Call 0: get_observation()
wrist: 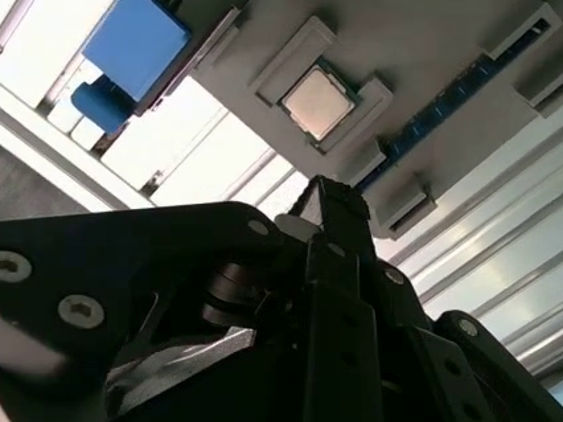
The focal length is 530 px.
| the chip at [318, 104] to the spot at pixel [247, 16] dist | 6.1 cm |
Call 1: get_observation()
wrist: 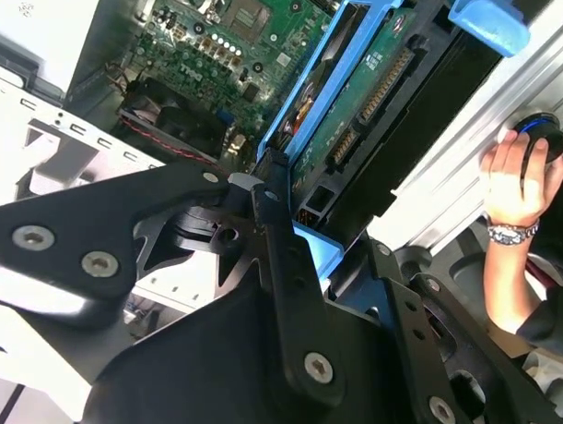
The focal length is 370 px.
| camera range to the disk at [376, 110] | 11.4 cm |
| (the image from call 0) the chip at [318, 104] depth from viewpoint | 30.5 cm |
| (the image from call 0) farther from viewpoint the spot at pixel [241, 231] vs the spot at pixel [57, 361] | the spot at pixel [241, 231] |
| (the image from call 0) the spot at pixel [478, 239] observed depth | 36.2 cm |
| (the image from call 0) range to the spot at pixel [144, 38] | 15.3 cm |
